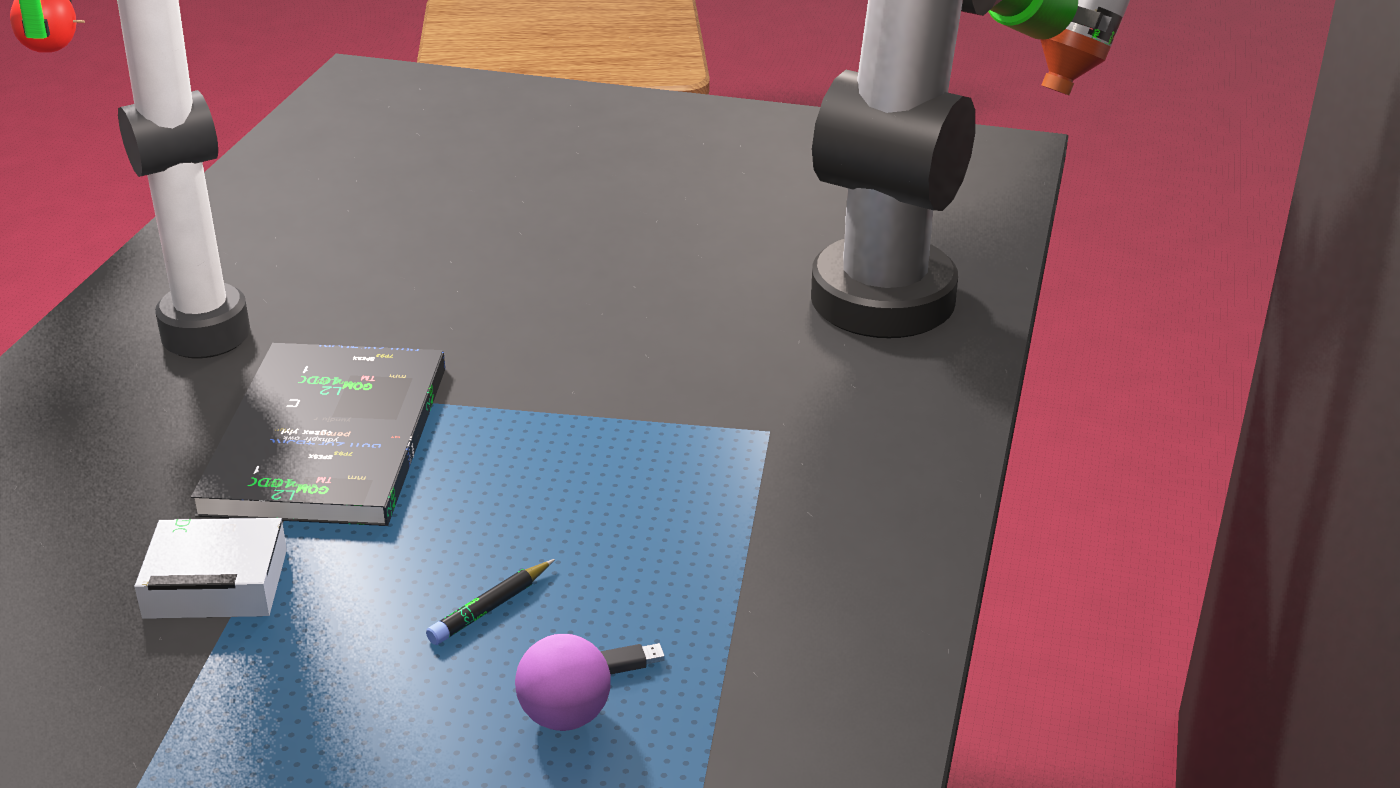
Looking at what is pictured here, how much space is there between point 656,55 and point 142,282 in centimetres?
128.9

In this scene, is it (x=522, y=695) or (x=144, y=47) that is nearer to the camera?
(x=522, y=695)

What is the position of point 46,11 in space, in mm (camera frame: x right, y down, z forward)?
(-597, -350, 1562)

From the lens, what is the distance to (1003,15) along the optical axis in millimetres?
1614

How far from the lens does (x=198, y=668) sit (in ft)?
3.500

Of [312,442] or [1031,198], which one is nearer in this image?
[312,442]

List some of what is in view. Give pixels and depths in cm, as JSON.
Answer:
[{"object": "ball", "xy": [562, 682], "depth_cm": 98.8}, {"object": "plug", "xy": [632, 657], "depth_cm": 106.2}]

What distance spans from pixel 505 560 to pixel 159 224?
1.334 feet

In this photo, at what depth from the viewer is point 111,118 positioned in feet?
11.458

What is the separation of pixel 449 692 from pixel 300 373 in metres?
0.363

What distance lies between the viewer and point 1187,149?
3385 mm

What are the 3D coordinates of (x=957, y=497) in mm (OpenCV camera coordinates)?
(183, 74, 1213)

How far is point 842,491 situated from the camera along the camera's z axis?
3.999 ft

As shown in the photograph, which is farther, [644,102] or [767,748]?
[644,102]

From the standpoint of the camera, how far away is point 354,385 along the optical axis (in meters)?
1.298

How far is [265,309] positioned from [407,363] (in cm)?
17.5

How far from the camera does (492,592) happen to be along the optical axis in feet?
3.635

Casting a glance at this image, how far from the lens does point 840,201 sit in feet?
5.203
